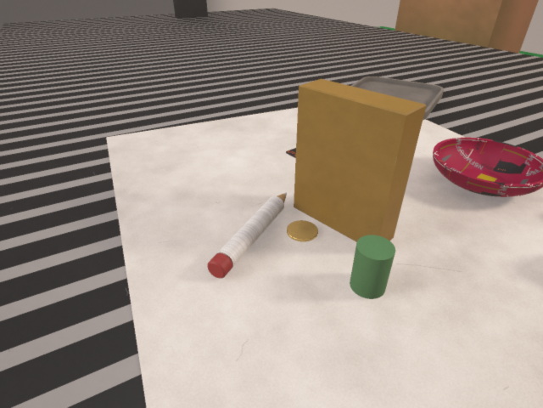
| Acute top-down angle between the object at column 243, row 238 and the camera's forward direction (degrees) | 28 |
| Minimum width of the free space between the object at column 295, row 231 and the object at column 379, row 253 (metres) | 0.041 |
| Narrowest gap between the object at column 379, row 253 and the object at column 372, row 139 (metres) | 0.020 |
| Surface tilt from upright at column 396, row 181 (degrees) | 0 |
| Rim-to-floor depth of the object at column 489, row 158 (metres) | 0.021 |
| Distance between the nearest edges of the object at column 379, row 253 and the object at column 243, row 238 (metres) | 0.066 |
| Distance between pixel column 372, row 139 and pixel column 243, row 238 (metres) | 0.099 |
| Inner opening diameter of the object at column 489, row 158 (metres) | 0.083 |
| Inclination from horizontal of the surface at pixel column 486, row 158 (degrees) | 38 |
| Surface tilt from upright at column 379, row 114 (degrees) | 0 |
